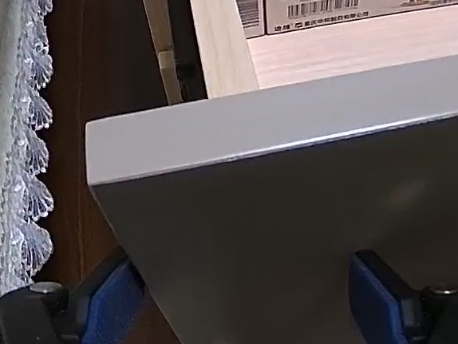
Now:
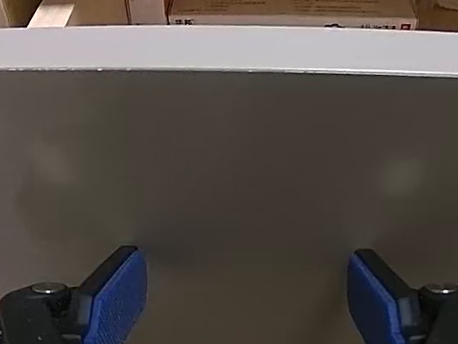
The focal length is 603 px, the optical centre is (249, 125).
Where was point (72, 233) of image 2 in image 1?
hidden
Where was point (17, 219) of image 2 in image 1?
hidden
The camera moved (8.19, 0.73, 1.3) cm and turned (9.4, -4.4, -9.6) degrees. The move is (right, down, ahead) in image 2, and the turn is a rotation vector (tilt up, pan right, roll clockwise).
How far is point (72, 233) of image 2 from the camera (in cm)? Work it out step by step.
Same point in image 1: hidden, so can't triangulate
Depth ≈ 15.2 cm
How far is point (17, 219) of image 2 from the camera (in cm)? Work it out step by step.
Same point in image 1: hidden, so can't triangulate
Depth ≈ 15.1 cm
